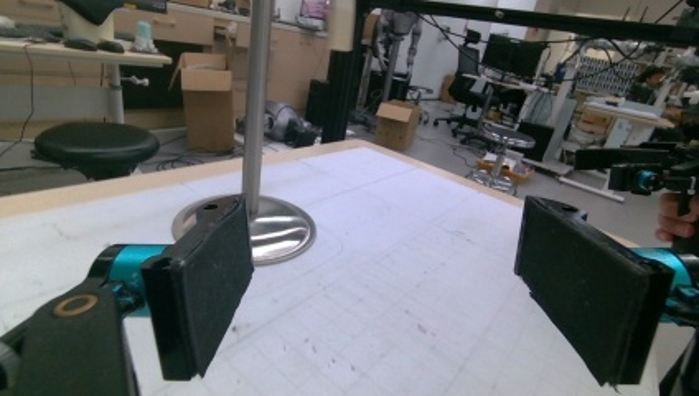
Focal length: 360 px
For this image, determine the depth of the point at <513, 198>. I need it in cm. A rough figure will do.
About 62 cm.

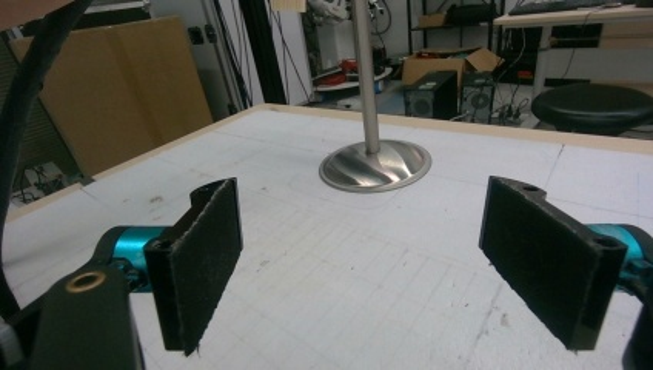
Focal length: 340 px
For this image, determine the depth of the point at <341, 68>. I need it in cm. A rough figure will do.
About 314 cm.

